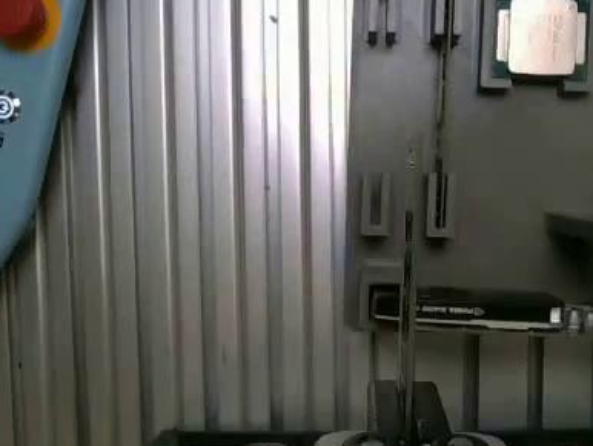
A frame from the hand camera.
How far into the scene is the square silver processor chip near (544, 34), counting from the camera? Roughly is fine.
That's 32 cm.
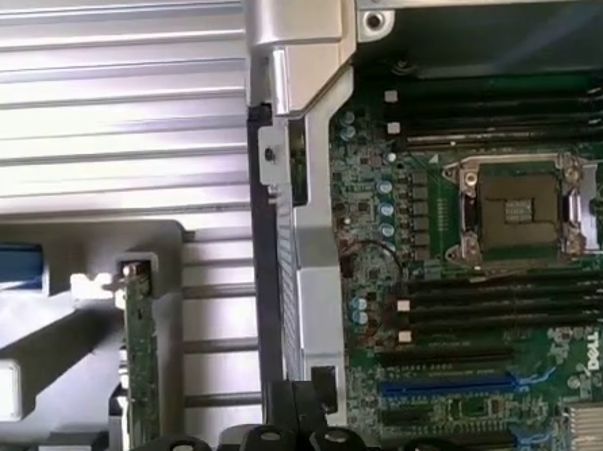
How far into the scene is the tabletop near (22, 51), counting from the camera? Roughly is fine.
That's 36 cm.
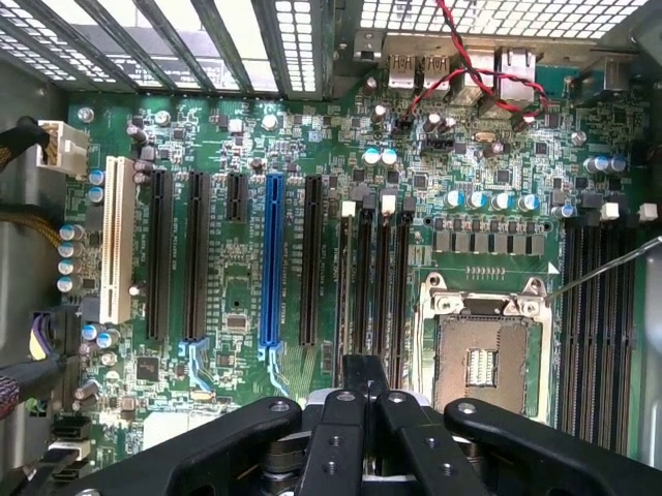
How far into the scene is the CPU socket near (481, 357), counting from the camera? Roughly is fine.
That's 22 cm.
